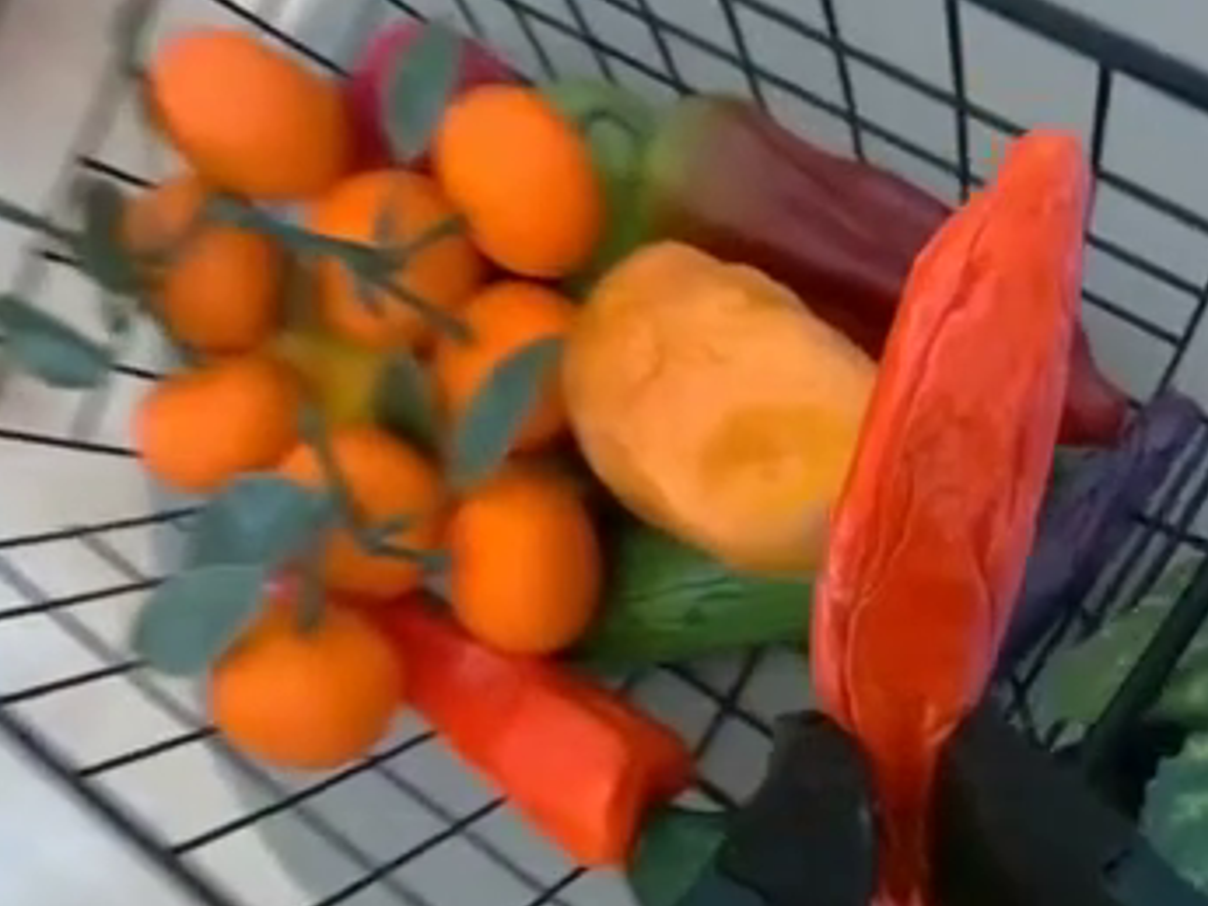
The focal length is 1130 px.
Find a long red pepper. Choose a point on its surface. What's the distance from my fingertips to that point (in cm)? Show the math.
Where the fingertips would meet: pixel (882, 760), depth ~ 10.9 cm
Long red pepper: pixel (954, 466), depth ~ 9.6 cm
Forward = object depth - fingertip depth = 9.6 - 10.9 = -1.3 cm
Right of the fingertips ~ 0.5 cm
Down from the fingertips ~ -2.7 cm
Distance = sqrt(forward**2 + right**2 + down**2) = sqrt((-1.3)**2 + 0.5**2 + (-2.7)**2) = 3.0 cm
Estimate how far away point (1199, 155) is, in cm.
28.7
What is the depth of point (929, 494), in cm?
9.6
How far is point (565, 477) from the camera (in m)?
0.269
